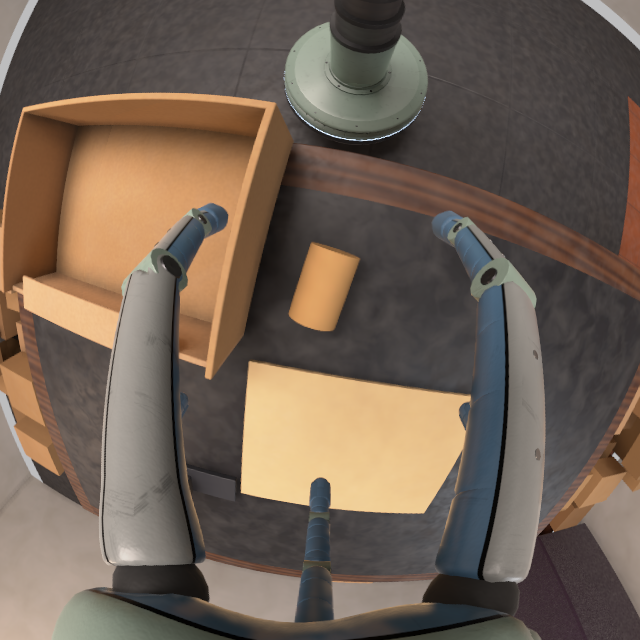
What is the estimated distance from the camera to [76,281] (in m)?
0.379

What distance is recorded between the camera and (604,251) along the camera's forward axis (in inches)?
13.71

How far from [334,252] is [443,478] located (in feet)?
1.514

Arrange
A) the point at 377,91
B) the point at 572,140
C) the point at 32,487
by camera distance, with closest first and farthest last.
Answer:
1. the point at 377,91
2. the point at 572,140
3. the point at 32,487

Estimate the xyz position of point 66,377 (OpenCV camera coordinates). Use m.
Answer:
(-0.520, 0.118, 0.460)

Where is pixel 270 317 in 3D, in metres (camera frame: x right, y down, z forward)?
(-0.067, -0.003, 0.405)

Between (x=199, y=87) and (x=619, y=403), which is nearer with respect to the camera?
(x=619, y=403)

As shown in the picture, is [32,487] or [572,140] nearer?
[572,140]

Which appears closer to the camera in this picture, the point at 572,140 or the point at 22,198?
the point at 22,198

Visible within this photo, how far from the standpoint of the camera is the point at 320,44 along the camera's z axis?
2.077ft

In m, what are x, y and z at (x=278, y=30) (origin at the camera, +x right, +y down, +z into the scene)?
(-0.167, -1.163, 0.810)

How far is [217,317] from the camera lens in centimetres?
26.9

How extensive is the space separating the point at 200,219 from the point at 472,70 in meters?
1.393

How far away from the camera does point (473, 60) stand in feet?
2.658

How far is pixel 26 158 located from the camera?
235 mm

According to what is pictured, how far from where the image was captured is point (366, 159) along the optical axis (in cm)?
33.7

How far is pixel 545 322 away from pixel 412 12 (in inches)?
52.81

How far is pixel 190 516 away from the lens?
0.117 feet

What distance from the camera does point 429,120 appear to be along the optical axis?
0.922m

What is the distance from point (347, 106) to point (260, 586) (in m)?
2.961

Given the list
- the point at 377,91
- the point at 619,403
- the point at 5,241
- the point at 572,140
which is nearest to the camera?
the point at 5,241

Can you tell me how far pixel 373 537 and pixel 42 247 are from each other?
87.0 cm

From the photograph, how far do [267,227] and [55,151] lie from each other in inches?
14.91
